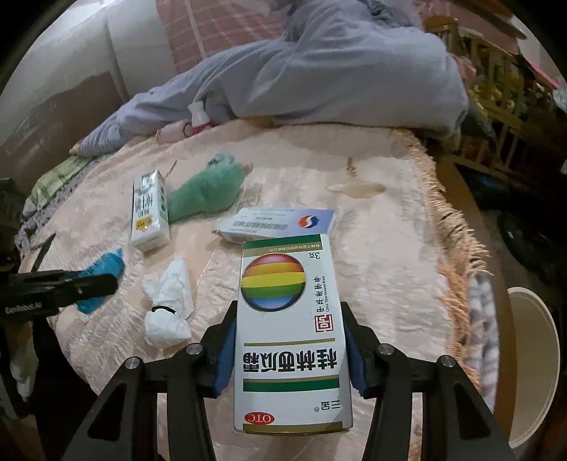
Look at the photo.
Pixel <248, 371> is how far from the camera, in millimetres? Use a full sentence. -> From the lens, pixel <248, 371> is about 81 mm away.
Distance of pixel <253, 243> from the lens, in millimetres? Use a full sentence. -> From the viewpoint of this photo, pixel <253, 243> is 123 mm away.
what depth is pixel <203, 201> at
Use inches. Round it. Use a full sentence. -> Pixel <203, 201> appears at a camera distance of 11 in.
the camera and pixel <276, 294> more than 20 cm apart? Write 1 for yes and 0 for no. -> 0
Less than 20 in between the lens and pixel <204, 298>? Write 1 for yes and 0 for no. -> 1
